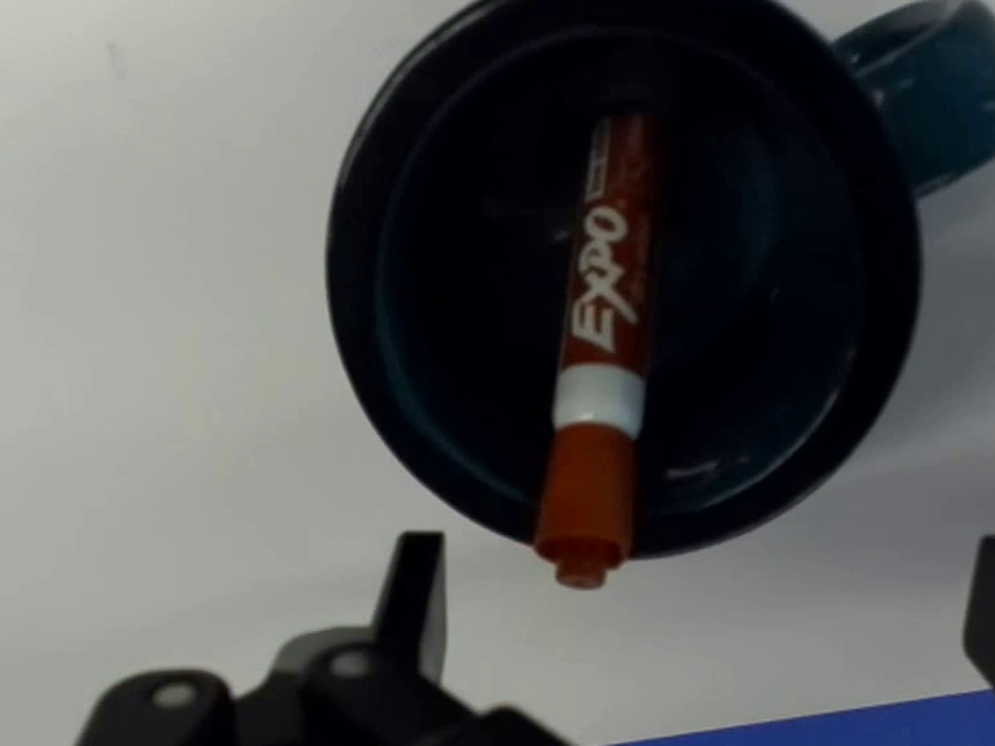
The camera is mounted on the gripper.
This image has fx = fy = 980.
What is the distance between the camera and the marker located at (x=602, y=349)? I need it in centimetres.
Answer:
About 18.5 centimetres from the camera.
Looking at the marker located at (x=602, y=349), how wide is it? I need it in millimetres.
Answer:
roughly 17 millimetres
